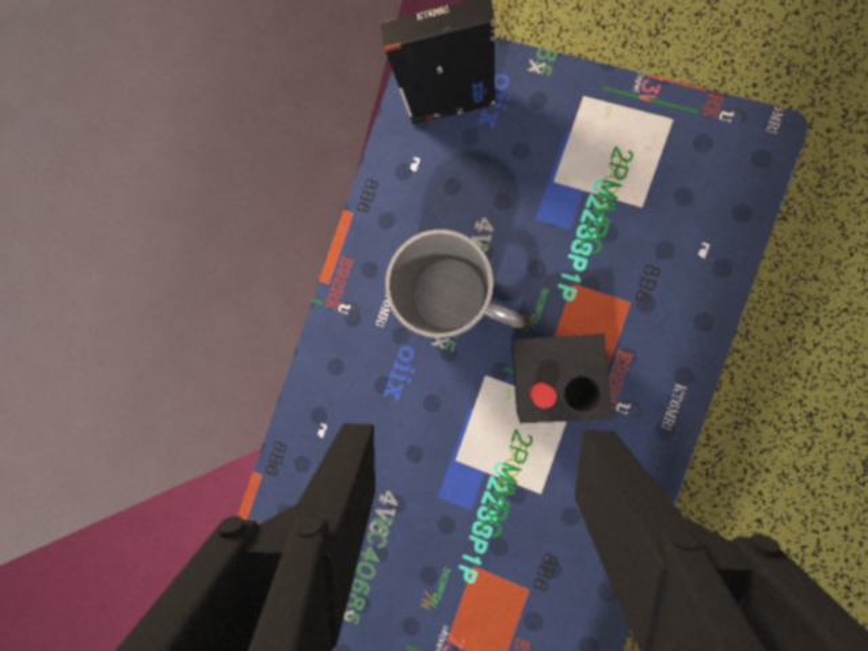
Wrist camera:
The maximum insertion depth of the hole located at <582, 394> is 5.0 centimetres.
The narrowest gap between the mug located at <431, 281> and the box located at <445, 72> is 13.0 centimetres.
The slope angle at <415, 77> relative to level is 90°.
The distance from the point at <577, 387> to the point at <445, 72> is 29.1 centimetres.
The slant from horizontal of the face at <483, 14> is 1°.
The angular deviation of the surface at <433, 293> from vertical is 90°.
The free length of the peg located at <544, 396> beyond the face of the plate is 1.8 centimetres.
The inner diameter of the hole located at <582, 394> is 2.8 centimetres.
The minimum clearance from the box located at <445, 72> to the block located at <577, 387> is 22.4 centimetres.
